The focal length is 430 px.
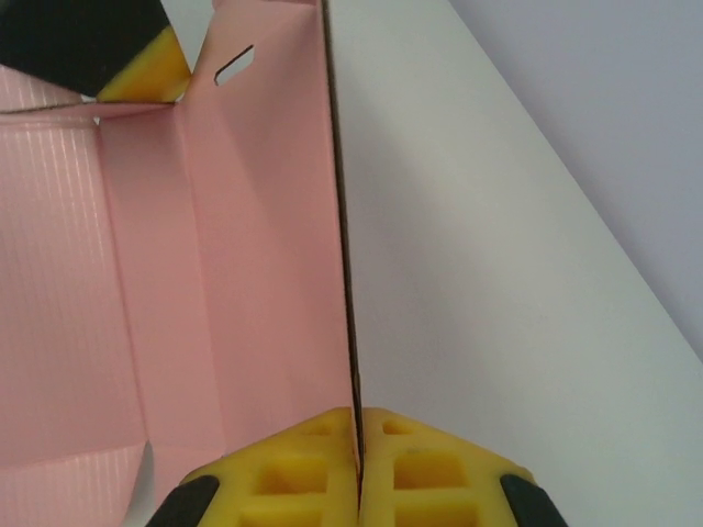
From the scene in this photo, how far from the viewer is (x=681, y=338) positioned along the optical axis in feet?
1.398

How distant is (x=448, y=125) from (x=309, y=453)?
41.8 centimetres

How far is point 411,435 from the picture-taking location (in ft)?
0.254

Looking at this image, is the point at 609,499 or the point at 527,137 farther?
the point at 527,137

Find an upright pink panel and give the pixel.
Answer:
(253,242)

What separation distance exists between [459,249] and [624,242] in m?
0.241

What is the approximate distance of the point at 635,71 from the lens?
17.44 inches

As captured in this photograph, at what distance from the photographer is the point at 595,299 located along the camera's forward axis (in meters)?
0.402

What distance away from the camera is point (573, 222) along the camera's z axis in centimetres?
44.5

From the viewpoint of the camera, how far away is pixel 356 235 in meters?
0.327

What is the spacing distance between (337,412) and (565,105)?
1.784 feet

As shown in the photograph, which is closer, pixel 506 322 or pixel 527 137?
pixel 506 322

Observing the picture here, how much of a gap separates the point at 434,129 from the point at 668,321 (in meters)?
0.306

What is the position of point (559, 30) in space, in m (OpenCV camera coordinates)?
(0.241, -0.273, 0.497)

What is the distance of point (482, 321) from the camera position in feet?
1.106

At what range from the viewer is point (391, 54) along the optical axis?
45.7 centimetres

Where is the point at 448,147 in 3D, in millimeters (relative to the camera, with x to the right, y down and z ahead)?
(93, -113, 420)

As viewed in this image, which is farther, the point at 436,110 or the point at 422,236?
the point at 436,110
